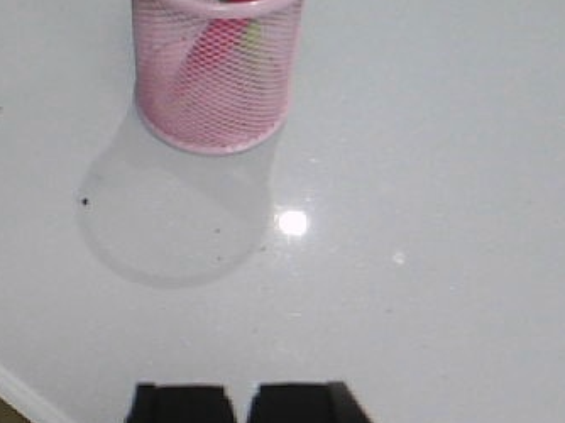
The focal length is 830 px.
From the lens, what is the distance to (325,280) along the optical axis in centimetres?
38.3

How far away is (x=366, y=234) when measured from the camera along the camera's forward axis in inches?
15.69

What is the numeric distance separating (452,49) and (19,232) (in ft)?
0.837

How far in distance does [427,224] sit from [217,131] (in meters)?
0.110

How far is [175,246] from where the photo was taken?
0.384 meters

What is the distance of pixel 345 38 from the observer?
18.50 inches

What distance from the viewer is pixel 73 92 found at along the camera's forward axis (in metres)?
0.428

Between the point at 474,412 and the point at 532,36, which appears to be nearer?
the point at 474,412

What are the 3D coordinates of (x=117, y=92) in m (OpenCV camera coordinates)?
(-0.086, -0.062, 0.431)

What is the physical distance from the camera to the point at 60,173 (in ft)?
1.310

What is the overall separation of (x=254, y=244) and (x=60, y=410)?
0.378 feet

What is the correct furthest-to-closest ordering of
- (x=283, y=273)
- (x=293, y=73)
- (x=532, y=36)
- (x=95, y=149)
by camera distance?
(x=532, y=36), (x=293, y=73), (x=95, y=149), (x=283, y=273)

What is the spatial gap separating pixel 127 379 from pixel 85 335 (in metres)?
0.028

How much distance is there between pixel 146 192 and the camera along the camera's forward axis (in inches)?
15.69

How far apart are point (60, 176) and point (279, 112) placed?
0.114 m

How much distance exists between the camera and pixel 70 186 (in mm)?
396

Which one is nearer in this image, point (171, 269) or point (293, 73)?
point (171, 269)

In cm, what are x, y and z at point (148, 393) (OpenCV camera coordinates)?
(-1.8, 2.4, 10.9)

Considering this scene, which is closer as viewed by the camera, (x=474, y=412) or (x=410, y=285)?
(x=474, y=412)

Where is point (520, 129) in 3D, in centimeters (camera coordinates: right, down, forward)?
(12.3, -4.3, 44.5)

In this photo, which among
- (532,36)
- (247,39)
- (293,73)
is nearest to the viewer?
(247,39)

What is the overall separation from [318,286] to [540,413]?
0.107 m

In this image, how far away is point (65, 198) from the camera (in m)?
0.392
